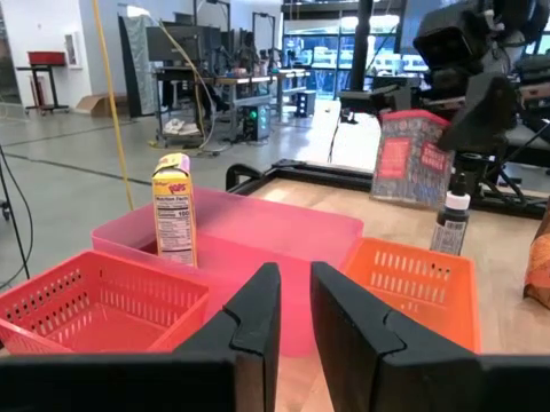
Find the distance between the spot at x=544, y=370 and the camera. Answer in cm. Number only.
3.6
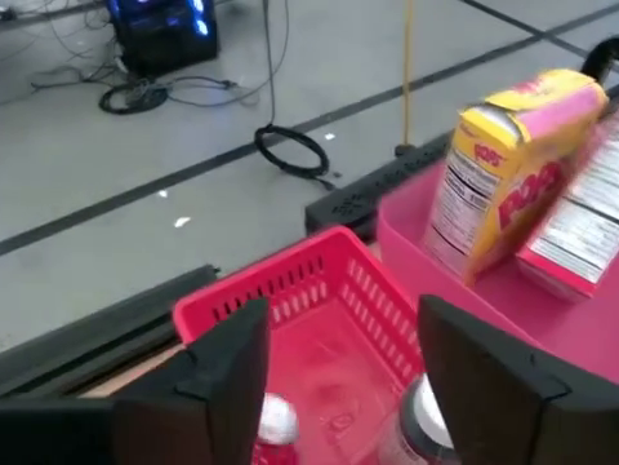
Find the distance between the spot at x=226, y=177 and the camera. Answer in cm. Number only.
158.5
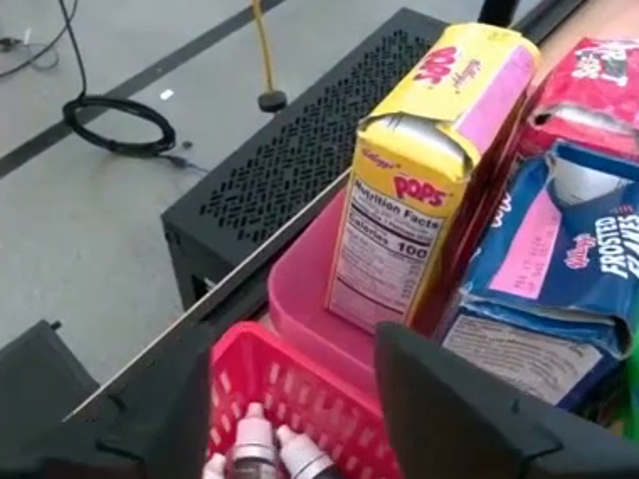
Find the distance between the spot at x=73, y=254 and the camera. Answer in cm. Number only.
125.2
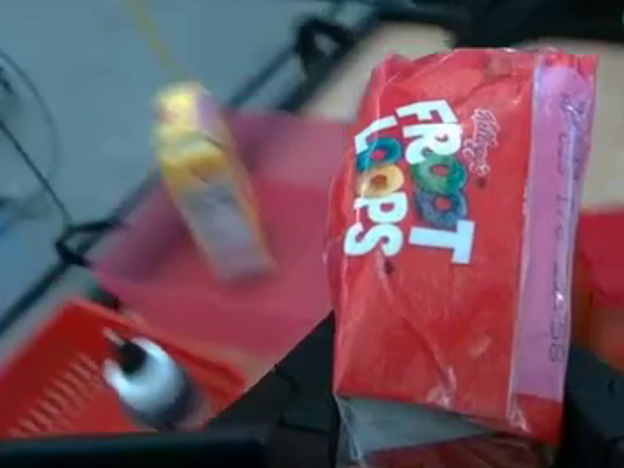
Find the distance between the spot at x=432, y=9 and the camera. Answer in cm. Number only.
64.5
